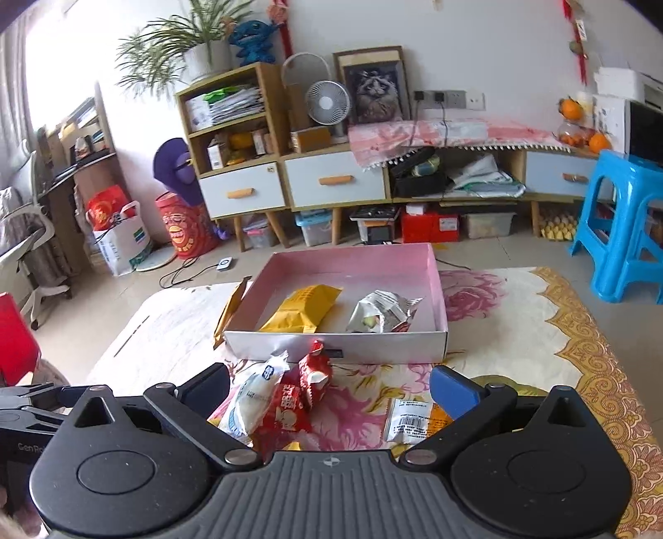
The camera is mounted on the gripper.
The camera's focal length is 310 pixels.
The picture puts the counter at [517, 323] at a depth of 33.7 cm.
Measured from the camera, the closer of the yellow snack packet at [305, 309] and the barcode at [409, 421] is the barcode.
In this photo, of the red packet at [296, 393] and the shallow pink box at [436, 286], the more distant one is the shallow pink box.
